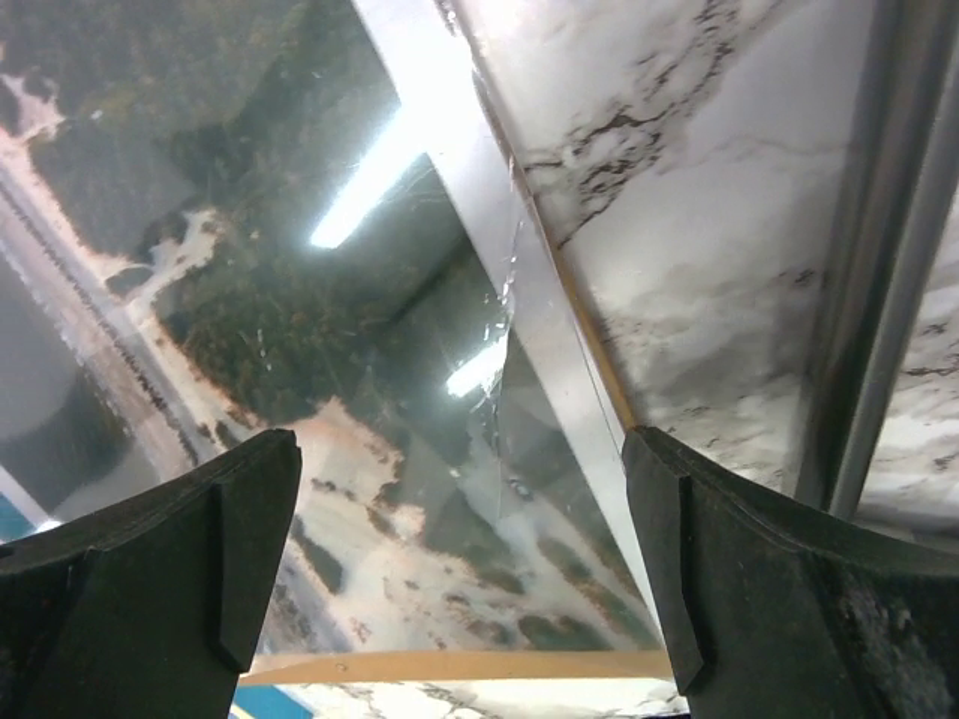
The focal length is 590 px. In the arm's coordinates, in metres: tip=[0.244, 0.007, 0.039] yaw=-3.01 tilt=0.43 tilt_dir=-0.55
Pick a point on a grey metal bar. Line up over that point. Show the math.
Grey metal bar: at (904, 171)
Where the gripper would land: (487, 391)
Gap right in the picture ≈ 0.082 m
Gap up in the picture ≈ 0.068 m
Picture right, in the arm's axes = (cos(yaw), sin(yaw)) = (cos(-3.01), sin(-3.01)) = (-0.991, -0.131)
Picture up, in the arm's axes = (-sin(yaw), cos(yaw)) = (0.131, -0.991)
Move = gap right × picture right + gap up × picture up = 0.082 × (-0.991, -0.131) + 0.068 × (0.131, -0.991) = (-0.072, -0.078) m
New position = tip + move = (0.244, 0.007) + (-0.072, -0.078) = (0.172, -0.071) m
Length of the move = √((-0.072)² + (-0.078)²) = 0.106 m
Lined up before the move (within 0.02 m)? 0.106 ≥ 0.02, so no
